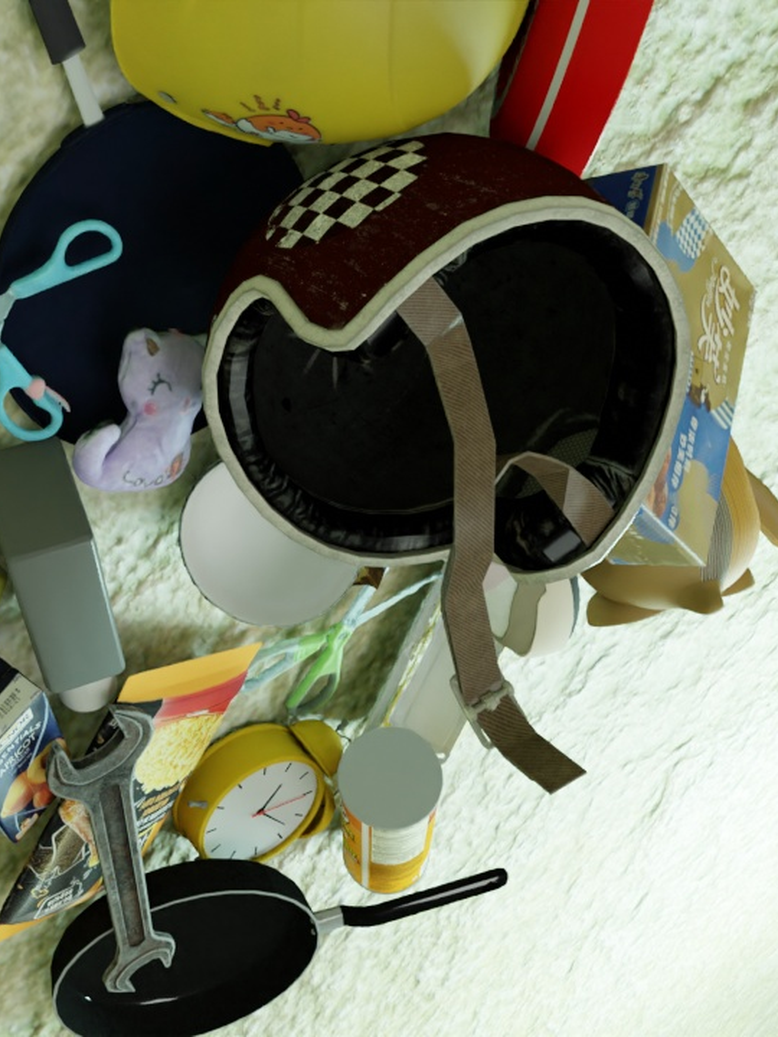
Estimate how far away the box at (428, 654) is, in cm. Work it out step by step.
Edge pixels: (496, 565), (420, 736)
True span parallel to the image plane: about 14.4 cm
Apparent span = sqrt((496 - 420)^2 + (736 - 565)^2) = 187 px
Focal length: about 1320 px
Distance from the camera = focal length * true span / apparent span = 1320 * 14.4 / 187 = 101.6 cm
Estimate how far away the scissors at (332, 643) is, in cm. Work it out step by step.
Edge pixels: (426, 576), (294, 720)
True span parallel to the image plane: about 14.2 cm
Apparent span = sqrt((426 - 294)^2 + (720 - 576)^2) = 195 px
Distance from the camera = focal length * true span / apparent span = 1320 * 14.2 / 195 = 96.1 cm
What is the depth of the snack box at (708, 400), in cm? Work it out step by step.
Edge pixels: (668, 164), (688, 565)
True span parallel to the image plane: about 25.3 cm
Apparent span = sqrt((688 - 668)^2 + (565 - 164)^2) = 401 px
Distance from the camera = focal length * true span / apparent span = 1320 * 25.3 / 401 = 83.3 cm
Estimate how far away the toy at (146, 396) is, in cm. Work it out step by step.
Edge pixels: (160, 332), (120, 493)
True span parallel to the image plane: about 9.0 cm
Apparent span = sqrt((160 - 120)^2 + (493 - 332)^2) = 166 px
Distance from the camera = focal length * true span / apparent span = 1320 * 9.0 / 166 = 71.6 cm
